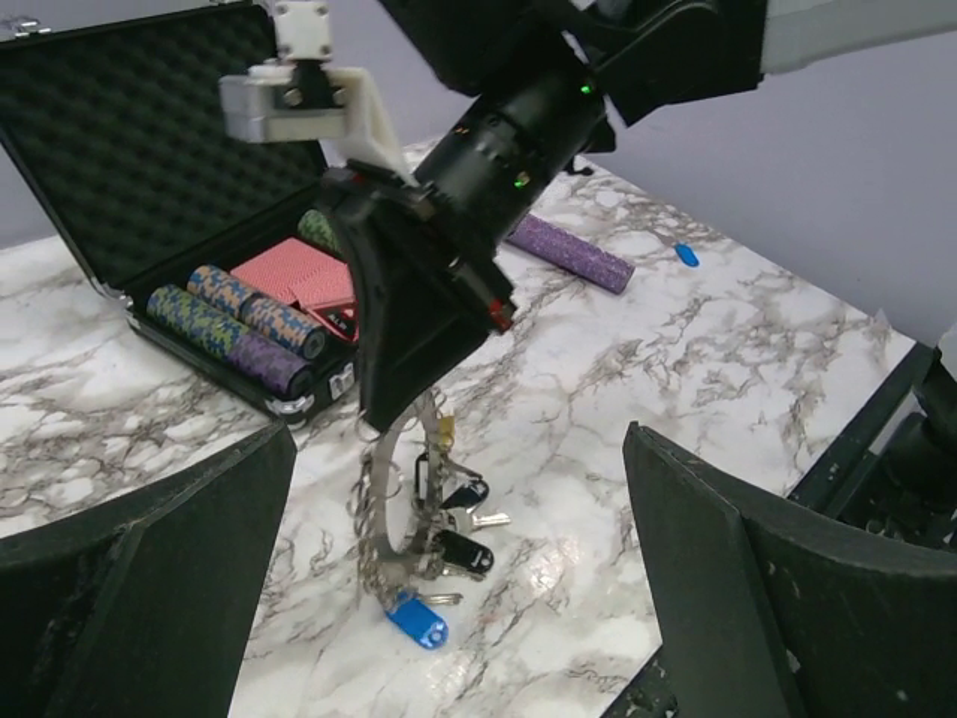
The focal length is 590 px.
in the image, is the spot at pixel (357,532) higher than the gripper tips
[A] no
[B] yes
A
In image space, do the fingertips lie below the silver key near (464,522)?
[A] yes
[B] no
B
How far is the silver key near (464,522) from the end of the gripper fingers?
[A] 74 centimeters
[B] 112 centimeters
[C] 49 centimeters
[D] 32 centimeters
D
